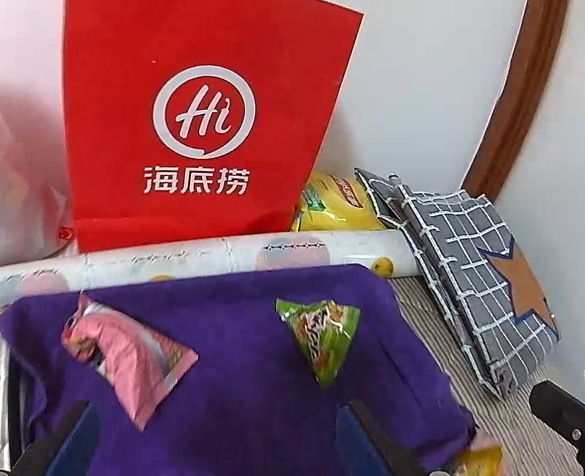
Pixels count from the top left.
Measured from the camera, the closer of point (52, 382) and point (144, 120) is point (52, 382).
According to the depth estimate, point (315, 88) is 30.0 centimeters from the camera.
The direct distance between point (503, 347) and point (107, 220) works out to 44.3 centimeters.
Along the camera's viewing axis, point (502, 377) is 33.0 centimeters out.
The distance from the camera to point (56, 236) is 31.2 centimeters.
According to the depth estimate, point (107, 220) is 30.4 centimeters from the camera.
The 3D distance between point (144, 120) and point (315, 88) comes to 14.4 centimeters.
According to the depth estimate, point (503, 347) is 36.5 centimeters from the camera.
